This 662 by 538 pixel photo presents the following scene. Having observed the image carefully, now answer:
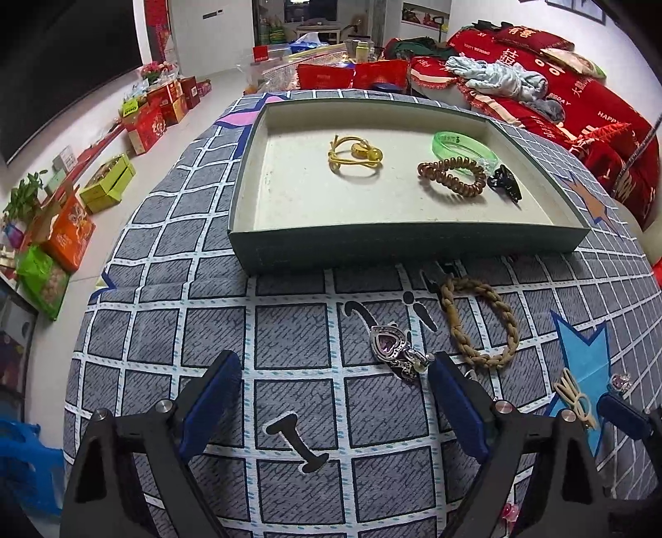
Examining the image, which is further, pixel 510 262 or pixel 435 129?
pixel 435 129

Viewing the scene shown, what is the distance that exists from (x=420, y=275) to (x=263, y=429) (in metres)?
0.117

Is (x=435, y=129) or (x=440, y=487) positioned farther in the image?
(x=435, y=129)

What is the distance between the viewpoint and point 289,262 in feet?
0.443

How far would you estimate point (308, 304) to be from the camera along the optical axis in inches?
5.23

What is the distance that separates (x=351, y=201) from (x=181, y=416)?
164mm

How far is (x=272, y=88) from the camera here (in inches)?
23.62

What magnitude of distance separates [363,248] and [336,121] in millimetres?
197

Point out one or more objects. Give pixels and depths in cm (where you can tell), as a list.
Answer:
- yellow hair tie (353, 156)
- tray (396, 243): 13.1 cm

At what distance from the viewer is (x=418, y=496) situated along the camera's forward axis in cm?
8.2

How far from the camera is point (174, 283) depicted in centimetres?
13.9

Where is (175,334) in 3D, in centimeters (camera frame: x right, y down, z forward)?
(-8.9, 2.8, 12.1)

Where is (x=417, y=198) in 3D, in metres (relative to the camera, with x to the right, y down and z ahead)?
(0.063, -0.065, 0.180)

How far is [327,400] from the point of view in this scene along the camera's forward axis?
0.354 ft

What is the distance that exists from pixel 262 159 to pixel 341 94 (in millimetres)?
243

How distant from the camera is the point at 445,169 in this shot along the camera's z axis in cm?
19.1

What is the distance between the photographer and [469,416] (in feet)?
0.222

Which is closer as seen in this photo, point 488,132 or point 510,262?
point 510,262
